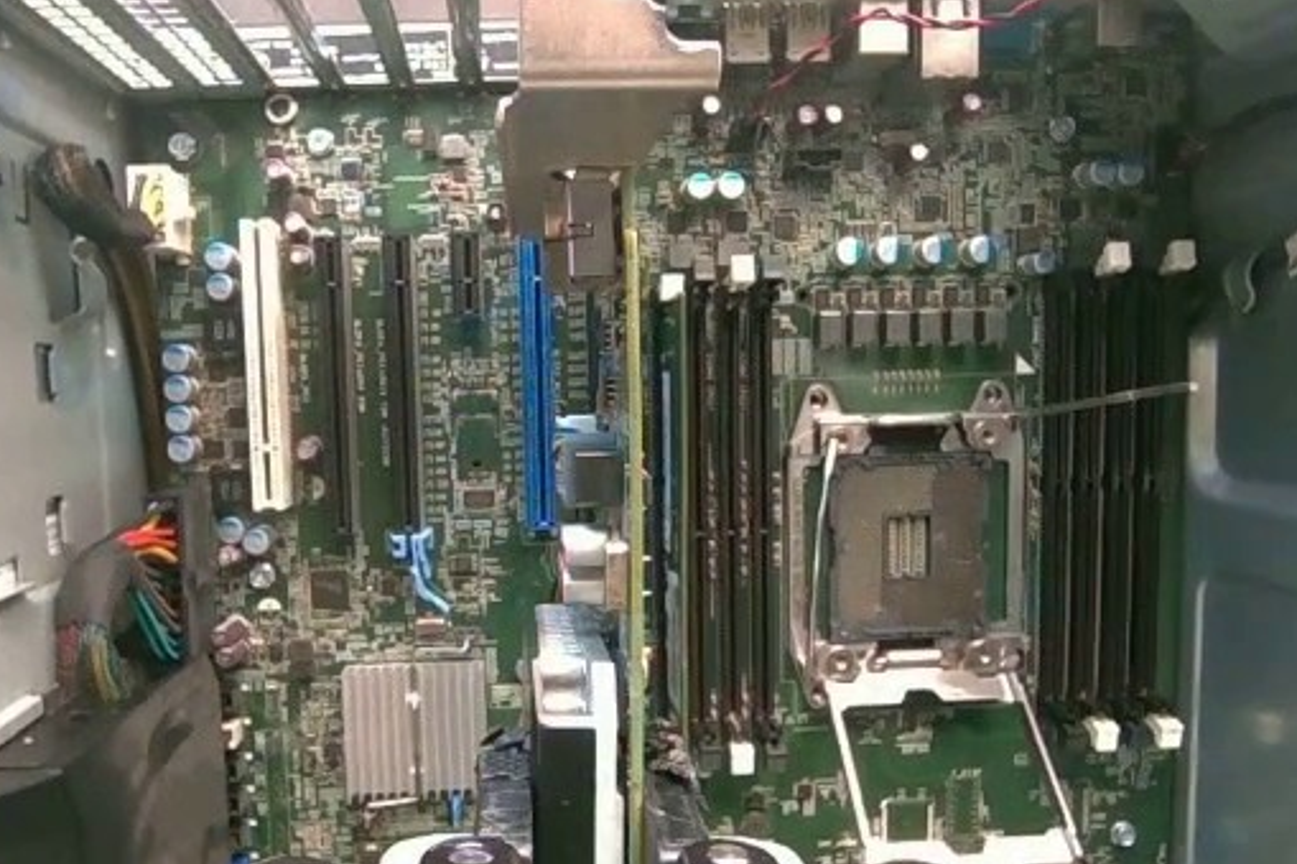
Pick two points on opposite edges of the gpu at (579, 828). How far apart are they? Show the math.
Real size ≈ 1.1 cm
Endpoints: (533, 828), (623, 828)
Size in the image = 623 − 533 = 90 px
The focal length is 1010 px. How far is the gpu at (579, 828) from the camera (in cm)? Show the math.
Depth = focal length × real size / size in the image = 1010 × 1.1 / 90 = 12.3 cm
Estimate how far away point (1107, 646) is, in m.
0.318
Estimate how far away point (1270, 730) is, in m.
0.289
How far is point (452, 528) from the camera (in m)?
0.315
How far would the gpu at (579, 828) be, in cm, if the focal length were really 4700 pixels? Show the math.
Depth = focal length × real size / size in the image = 4700 × 1.1 / 90 = 57.4 cm
